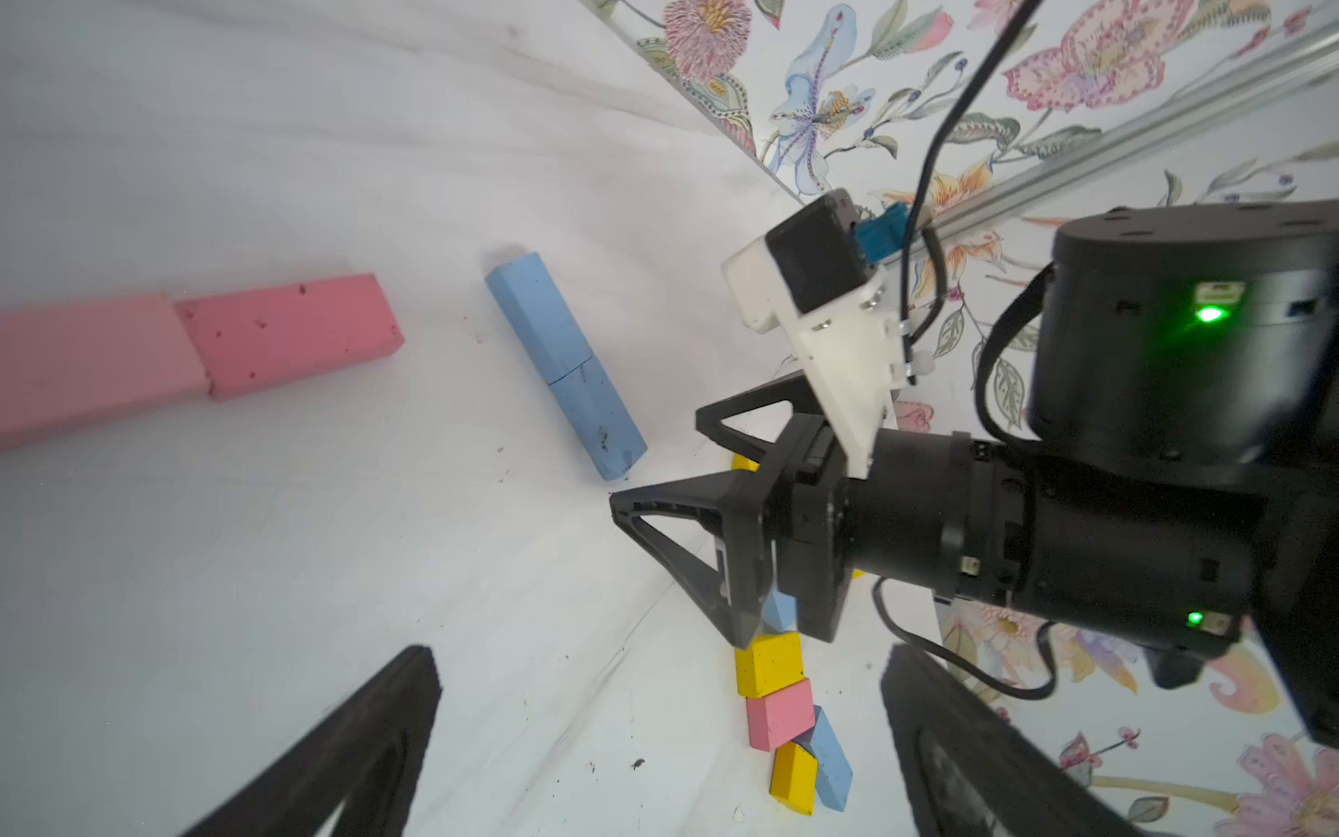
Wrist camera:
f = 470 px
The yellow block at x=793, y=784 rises 1.5 centimeters from the work surface.
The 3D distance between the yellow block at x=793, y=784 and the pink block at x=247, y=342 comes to 35.9 centimeters.
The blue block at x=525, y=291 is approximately 3.0 centimeters in width.
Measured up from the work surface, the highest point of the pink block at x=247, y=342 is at 1.6 centimeters.
